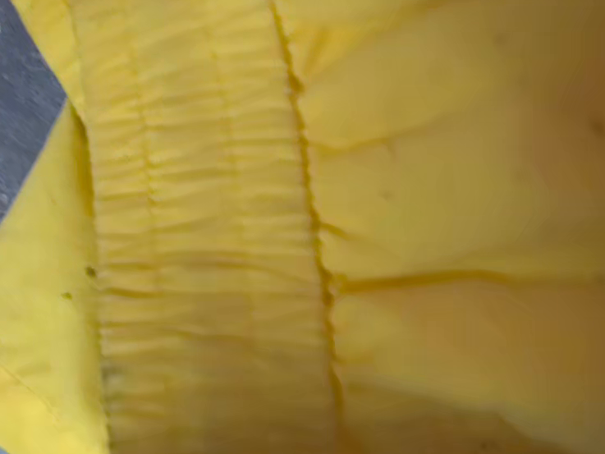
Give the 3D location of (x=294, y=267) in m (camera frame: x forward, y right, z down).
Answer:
(0.121, -0.003, 0.008)

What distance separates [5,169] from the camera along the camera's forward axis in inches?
6.56

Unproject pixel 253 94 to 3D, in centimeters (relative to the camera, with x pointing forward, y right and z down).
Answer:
(12.5, -1.2, -2.7)

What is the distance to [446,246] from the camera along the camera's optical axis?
12.8cm

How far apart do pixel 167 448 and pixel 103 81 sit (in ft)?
0.26

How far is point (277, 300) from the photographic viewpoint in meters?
0.12

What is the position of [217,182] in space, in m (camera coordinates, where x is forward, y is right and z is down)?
(0.121, -0.019, -0.009)

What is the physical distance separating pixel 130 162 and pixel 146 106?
0.01 m

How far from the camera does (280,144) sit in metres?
0.12

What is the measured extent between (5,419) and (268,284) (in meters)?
0.09

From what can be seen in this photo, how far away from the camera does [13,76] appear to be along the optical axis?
0.17 metres

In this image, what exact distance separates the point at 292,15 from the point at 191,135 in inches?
1.35

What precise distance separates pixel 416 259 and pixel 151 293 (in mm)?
57

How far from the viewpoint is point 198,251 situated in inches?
4.62

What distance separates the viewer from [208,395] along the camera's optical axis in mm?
113

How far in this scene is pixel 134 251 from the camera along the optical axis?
0.380ft

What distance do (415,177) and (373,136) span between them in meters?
0.01

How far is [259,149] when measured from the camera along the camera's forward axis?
123 mm
